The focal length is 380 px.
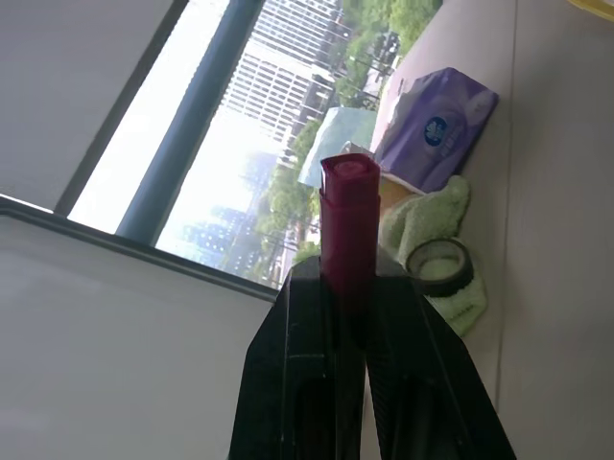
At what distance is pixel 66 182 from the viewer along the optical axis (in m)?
0.631

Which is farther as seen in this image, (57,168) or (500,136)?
(57,168)

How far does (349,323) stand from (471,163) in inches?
12.62

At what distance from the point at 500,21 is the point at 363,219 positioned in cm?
44.5

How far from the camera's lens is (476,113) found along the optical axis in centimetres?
35.2

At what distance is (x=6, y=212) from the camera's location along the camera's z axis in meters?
0.599

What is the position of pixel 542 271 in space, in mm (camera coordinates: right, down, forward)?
(144, 24, 232)

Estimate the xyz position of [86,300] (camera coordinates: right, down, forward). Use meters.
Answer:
(-0.373, 0.116, 0.635)

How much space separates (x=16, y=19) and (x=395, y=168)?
73.9 cm

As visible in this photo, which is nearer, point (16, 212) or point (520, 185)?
point (520, 185)

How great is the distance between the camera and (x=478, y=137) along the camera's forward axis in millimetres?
362

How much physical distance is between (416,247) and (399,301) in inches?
9.39

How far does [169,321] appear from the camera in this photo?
66.1 cm

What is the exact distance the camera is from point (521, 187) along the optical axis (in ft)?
0.916

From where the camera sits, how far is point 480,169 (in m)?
0.339

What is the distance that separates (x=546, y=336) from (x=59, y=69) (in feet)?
2.655

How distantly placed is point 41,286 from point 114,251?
0.123 metres

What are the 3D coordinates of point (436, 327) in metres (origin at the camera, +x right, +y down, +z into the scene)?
(0.023, 0.017, 0.068)

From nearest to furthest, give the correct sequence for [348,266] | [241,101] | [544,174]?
[348,266] → [544,174] → [241,101]

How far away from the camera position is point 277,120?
112.2cm

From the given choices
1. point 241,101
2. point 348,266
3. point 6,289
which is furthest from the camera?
point 241,101

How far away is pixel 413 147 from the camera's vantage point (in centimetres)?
36.3

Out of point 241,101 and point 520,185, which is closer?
point 520,185
